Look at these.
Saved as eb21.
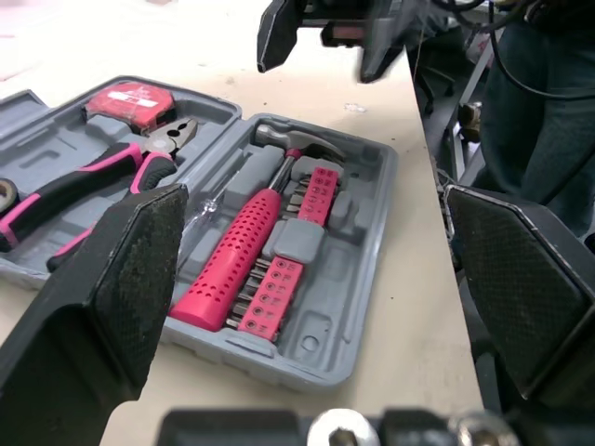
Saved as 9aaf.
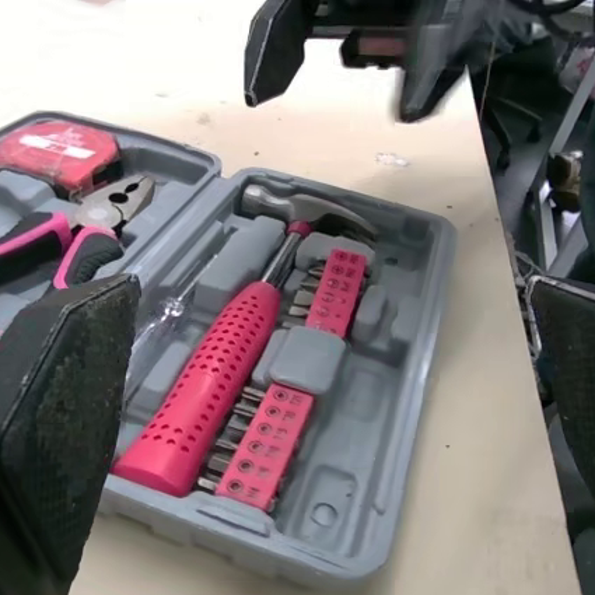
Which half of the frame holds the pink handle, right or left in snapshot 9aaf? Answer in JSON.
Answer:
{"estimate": "left"}
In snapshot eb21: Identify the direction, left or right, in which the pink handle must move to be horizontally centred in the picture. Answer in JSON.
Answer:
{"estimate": "right"}
